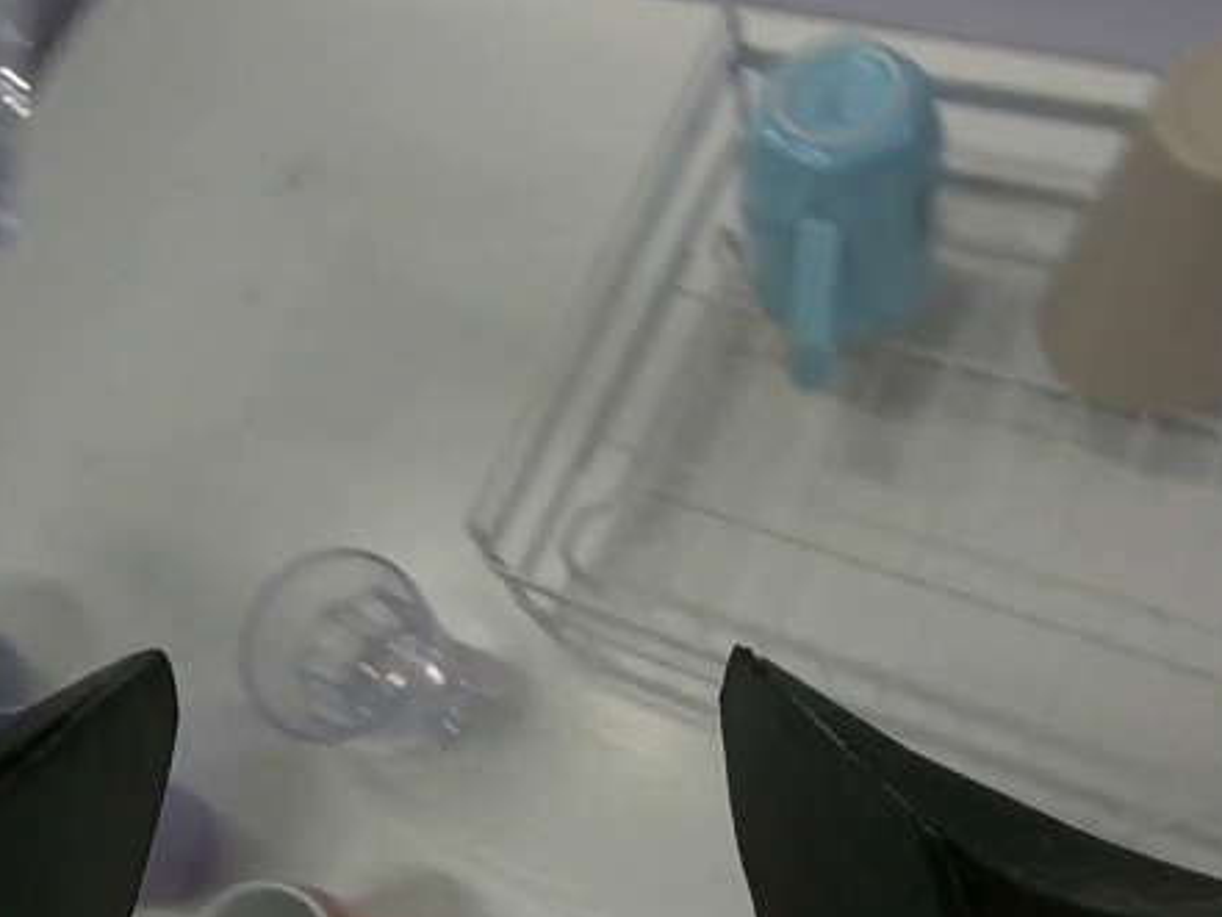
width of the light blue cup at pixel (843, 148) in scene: 7.2 cm
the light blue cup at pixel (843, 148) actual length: 12.4 cm
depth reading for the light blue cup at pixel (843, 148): 39.0 cm
